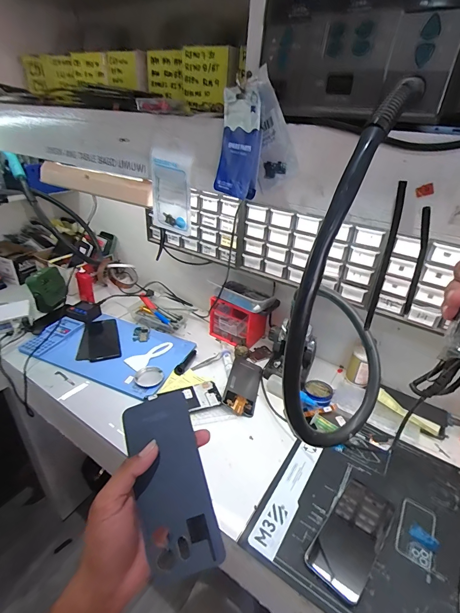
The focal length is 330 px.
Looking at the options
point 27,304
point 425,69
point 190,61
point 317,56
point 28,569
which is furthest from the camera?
point 28,569

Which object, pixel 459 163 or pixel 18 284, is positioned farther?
pixel 18 284

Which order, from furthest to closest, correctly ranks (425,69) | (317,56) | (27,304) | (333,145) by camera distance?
(27,304), (333,145), (317,56), (425,69)

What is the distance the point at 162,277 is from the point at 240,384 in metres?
0.450

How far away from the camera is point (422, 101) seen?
0.296 metres

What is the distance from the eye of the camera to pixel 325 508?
52.2 cm

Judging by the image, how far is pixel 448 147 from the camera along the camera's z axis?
1.019 ft

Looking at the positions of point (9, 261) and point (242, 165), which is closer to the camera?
point (242, 165)

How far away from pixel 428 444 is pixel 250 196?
59.2 centimetres

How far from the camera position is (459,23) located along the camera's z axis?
26.7cm

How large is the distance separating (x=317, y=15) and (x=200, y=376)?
64.9 centimetres

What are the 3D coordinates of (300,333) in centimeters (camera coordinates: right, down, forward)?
(6.2, 2.4, 28.7)

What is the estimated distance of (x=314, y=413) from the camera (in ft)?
2.203

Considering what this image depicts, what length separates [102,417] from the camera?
139.2 centimetres

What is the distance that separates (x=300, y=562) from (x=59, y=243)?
1.061 metres

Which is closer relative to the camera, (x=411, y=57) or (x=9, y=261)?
(x=411, y=57)

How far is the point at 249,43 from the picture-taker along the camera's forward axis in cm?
36.6

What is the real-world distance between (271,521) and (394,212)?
1.531 ft

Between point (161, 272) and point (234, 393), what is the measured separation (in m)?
0.528

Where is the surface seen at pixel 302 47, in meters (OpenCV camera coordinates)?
(0.073, -0.262, 0.330)

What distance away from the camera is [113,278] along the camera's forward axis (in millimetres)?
1011

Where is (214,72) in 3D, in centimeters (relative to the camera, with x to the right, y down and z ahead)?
(-2.4, -37.5, 52.4)

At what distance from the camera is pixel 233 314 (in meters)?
0.837
